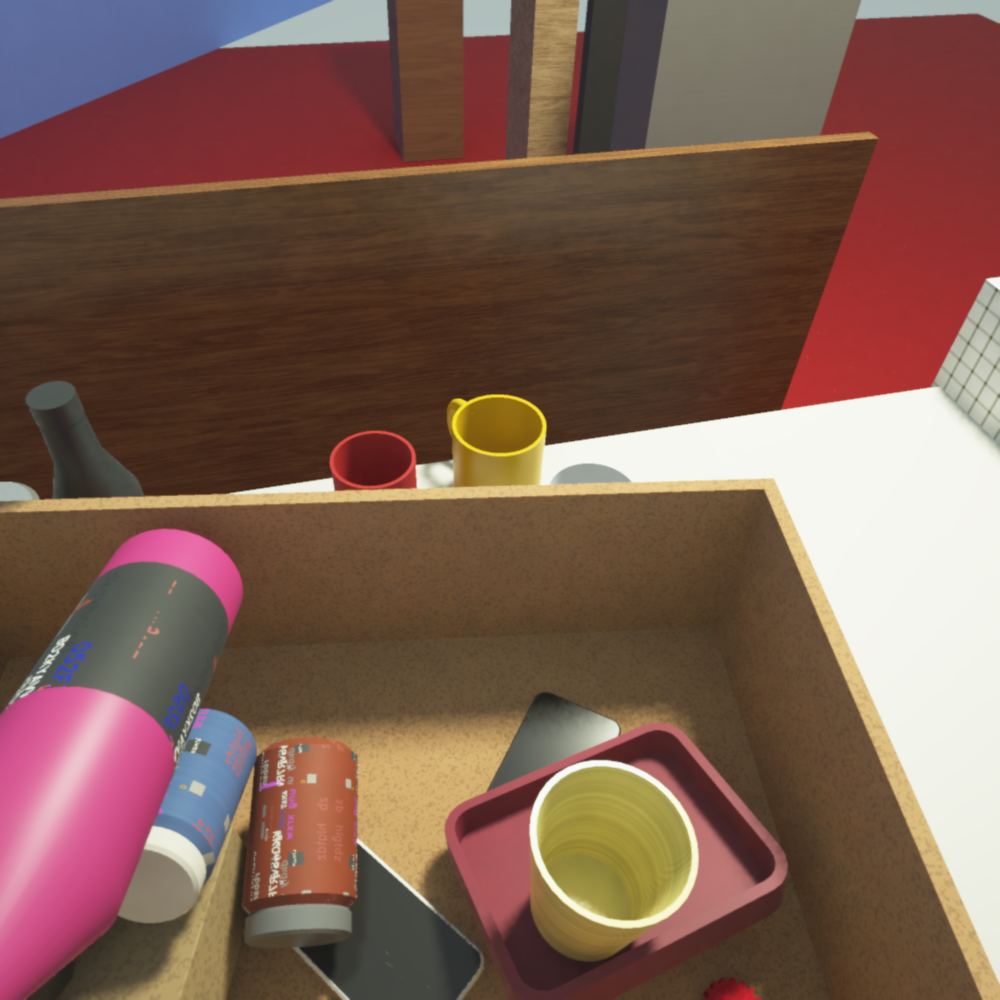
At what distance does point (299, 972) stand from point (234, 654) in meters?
0.248

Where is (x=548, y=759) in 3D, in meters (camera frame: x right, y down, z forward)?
(0.036, 0.191, 0.599)

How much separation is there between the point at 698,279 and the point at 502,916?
85.8 cm

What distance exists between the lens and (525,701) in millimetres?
641

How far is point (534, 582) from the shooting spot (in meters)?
0.635

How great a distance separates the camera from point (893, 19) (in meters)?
5.012

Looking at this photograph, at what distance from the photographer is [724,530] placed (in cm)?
60.8

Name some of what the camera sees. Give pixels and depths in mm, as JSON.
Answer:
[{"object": "jar", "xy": [192, 819], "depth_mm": 436}, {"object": "cup", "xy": [607, 858], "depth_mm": 509}]

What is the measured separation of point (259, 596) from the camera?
2.041 feet

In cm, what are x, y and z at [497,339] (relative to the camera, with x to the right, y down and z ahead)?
(-0.3, -21.4, 108.5)

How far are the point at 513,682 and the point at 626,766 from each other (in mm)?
192

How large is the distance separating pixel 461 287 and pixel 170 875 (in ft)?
2.499

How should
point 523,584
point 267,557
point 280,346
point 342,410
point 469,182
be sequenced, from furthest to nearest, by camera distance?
point 342,410 → point 280,346 → point 469,182 → point 523,584 → point 267,557

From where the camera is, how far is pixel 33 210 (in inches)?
32.54

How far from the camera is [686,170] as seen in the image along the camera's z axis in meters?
0.980

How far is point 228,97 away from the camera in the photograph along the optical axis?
3.775m

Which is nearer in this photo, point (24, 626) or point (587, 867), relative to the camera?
point (587, 867)

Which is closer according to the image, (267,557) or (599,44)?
(267,557)
